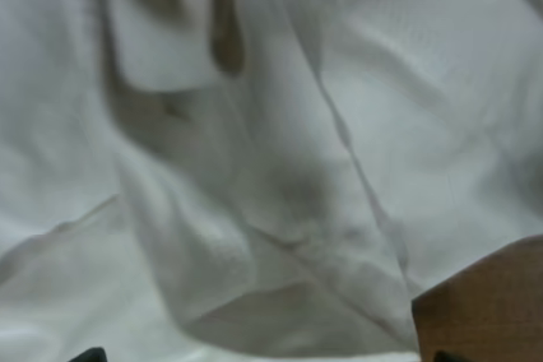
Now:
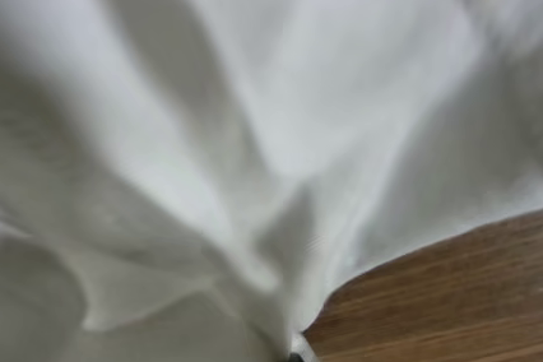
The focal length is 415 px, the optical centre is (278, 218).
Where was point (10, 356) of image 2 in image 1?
[219, 341]
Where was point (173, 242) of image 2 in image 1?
[347, 300]
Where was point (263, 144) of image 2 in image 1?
[412, 266]
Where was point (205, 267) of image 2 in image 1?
[357, 317]
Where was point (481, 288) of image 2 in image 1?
out of view
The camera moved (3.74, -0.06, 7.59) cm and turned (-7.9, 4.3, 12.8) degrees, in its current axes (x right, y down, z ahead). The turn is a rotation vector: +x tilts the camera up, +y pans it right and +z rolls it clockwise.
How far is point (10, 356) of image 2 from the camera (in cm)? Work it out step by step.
In image 1: (219, 341)
Lens distortion: small
Corrected for the turn = (219, 341) rotated by (7.9, -4.3, -12.8) degrees = (212, 295)
Disparity in x = 212 - 10 = 202 px
Pixels from centre = 212 - 278 = -66 px
Depth = (focal length * move right - pixels from centre * move ahead) / disparity = (415 * 3.74 - (-66) * 7.59) / 202 = (1552.1 - (-500.94)) / 202 = 2053.04 / 202 = 10.2 cm
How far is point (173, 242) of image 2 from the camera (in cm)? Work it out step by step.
In image 1: (347, 300)
Lens distortion: small
Corrected for the turn = (347, 300) rotated by (7.9, -4.3, -12.8) degrees = (324, 228)
Disparity in x = 324 - 173 = 151 px
Pixels from centre = 324 - 278 = 46 px
Depth = (focal length * move right - pixels from centre * move ahead) / disparity = (415 * 3.74 - 46 * 7.59) / 151 = (1552.1 - 349.14) / 151 = 1202.96 / 151 = 8.0 cm
